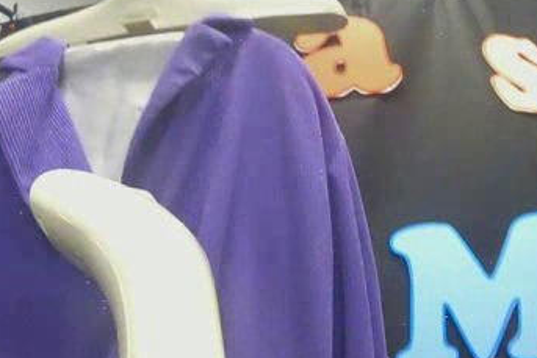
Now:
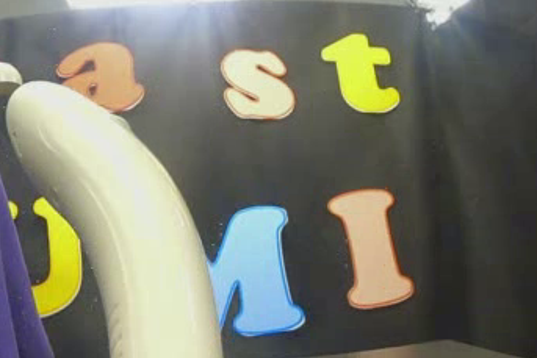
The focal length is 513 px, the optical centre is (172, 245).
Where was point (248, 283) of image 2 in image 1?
[528, 301]
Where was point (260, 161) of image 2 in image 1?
[536, 161]
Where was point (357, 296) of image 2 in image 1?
out of view
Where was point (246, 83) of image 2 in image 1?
[512, 71]
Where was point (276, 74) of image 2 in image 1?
out of view
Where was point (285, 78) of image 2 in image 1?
out of view
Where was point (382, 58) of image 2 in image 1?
out of view
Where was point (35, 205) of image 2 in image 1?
hidden
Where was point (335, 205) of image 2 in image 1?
out of view
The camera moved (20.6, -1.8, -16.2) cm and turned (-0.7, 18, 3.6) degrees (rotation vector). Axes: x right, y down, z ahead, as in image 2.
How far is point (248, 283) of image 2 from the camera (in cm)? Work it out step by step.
Match in image 1: (528, 301)
Lens distortion: too large to triangulate
Depth by eye ≈ 103.7 cm
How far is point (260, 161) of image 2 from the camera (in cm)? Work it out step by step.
Match in image 1: (536, 161)
Lens distortion: too large to triangulate
Depth by eye ≈ 109.8 cm
